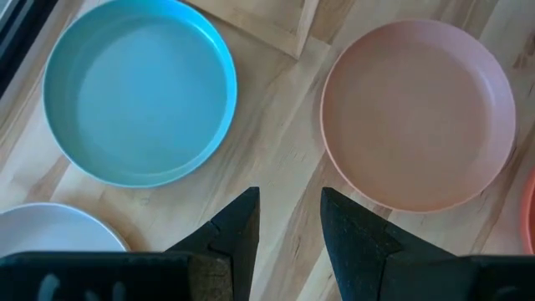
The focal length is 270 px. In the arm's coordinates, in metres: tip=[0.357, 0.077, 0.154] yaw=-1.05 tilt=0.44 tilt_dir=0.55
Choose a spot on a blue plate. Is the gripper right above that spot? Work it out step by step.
Blue plate: at (138, 90)
Where the gripper would land: (282, 187)
Error right in the image ≈ -0.147 m
Error up in the image ≈ 0.098 m
Image right, in the arm's axes = (cos(yaw), sin(yaw)) = (cos(-1.05), sin(-1.05)) = (0.498, -0.867)
Image up, in the arm's axes = (-sin(yaw), cos(yaw)) = (0.867, 0.498)
Move = error right · image right + error up · image up = -0.147 · (0.498, -0.867) + 0.098 · (0.867, 0.498) = (0.012, 0.176) m
Goal = tip + move = (0.357, 0.077) + (0.012, 0.176) = (0.369, 0.253) m
Distance to move = √(0.012² + 0.176²) = 0.176 m
Lined up (within 0.02 m)? 0.176 ≥ 0.02, so no
